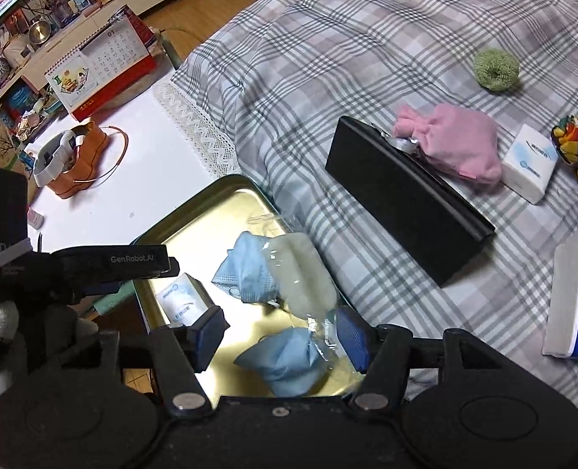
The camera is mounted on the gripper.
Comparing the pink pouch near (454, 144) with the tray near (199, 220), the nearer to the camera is the pink pouch.
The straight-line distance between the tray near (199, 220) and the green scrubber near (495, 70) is four hundred twenty-two millimetres.
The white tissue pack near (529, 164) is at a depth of two hundred fifteen millimetres.
